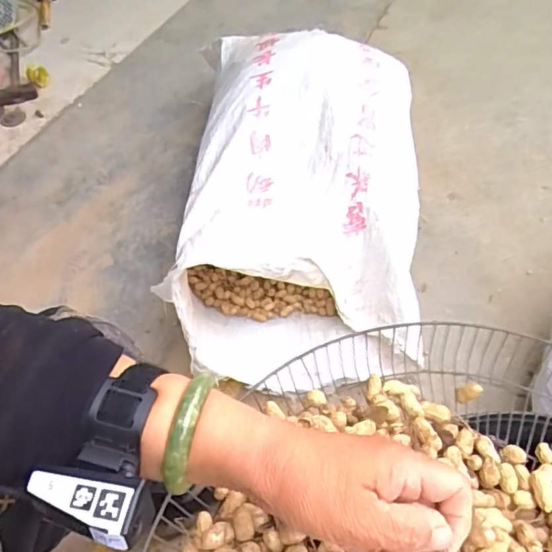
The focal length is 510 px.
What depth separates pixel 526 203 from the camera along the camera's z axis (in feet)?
3.742

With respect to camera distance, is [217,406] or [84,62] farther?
[84,62]

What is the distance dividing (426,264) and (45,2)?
1477 millimetres

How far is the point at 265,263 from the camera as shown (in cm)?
79.5

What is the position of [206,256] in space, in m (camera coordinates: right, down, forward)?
(-0.106, -0.030, 0.770)

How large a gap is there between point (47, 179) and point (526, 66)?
1318mm

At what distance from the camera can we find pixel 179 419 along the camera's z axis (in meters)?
0.295

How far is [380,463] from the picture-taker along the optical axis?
28.9 cm

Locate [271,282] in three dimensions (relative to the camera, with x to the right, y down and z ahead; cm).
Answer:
(-0.9, 1.2, 96.5)

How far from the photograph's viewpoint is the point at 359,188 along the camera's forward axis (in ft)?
3.115

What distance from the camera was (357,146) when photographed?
99.2 centimetres

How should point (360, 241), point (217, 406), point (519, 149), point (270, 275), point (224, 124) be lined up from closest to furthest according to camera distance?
point (217, 406)
point (270, 275)
point (360, 241)
point (224, 124)
point (519, 149)

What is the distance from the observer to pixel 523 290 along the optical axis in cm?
100.1

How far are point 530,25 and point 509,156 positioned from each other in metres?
0.618

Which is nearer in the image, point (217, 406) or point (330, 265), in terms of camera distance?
point (217, 406)

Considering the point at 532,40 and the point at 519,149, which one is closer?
the point at 519,149

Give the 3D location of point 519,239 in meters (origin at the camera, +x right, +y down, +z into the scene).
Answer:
(0.518, -0.077, 1.083)

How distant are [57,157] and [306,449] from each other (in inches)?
44.85

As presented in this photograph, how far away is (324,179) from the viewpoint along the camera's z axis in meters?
0.990

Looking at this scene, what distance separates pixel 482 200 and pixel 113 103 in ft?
3.279

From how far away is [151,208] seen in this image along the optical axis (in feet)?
3.798

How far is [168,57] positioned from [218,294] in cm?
89.7

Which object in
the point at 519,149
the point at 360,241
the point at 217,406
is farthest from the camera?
the point at 519,149
